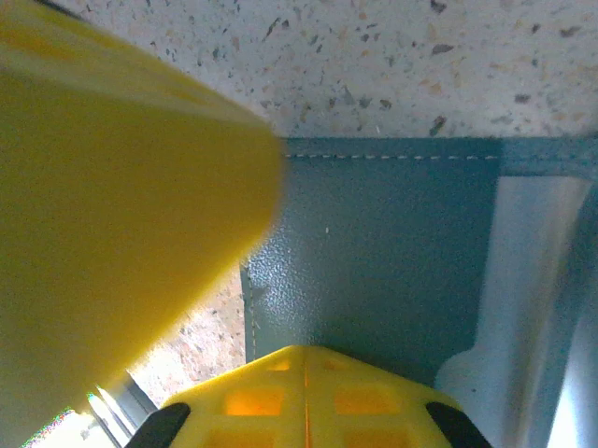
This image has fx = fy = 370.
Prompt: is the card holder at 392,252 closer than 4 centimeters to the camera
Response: no

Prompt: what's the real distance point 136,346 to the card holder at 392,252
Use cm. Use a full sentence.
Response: Point 136,346 and the card holder at 392,252 sit about 6.1 centimeters from each other.

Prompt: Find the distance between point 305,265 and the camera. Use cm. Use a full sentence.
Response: Point 305,265 sits 9.9 centimeters from the camera.

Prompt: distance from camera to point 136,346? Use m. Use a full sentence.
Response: The camera sees point 136,346 at a depth of 0.036 meters.

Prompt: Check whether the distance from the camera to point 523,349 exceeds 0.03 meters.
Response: yes

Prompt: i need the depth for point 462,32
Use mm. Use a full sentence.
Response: Along the camera's viewing axis, point 462,32 is 67 millimeters out.

